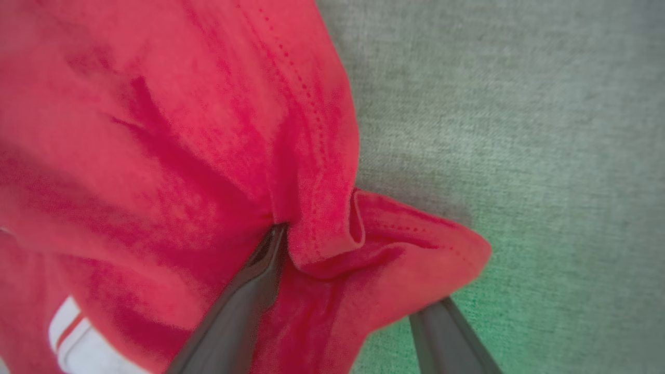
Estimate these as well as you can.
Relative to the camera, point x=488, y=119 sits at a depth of 80 mm.
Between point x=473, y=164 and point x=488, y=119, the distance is 15 mm.
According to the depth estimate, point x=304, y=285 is 95 mm from the camera.
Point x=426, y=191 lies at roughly 86 mm from the camera.
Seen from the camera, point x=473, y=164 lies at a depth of 83 mm.
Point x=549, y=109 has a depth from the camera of 78 mm.
